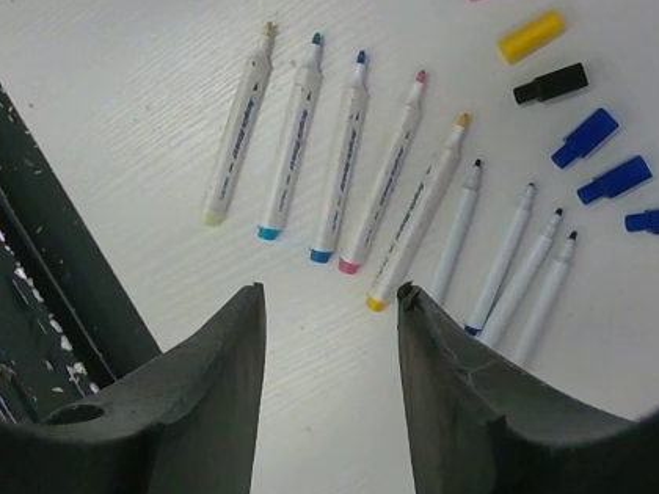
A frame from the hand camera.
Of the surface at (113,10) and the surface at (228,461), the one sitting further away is the surface at (113,10).
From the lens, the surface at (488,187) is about 31 cm away.
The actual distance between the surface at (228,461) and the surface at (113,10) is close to 31 cm.
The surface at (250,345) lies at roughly 12 cm from the camera.
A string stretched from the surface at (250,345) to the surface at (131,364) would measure 27 cm.
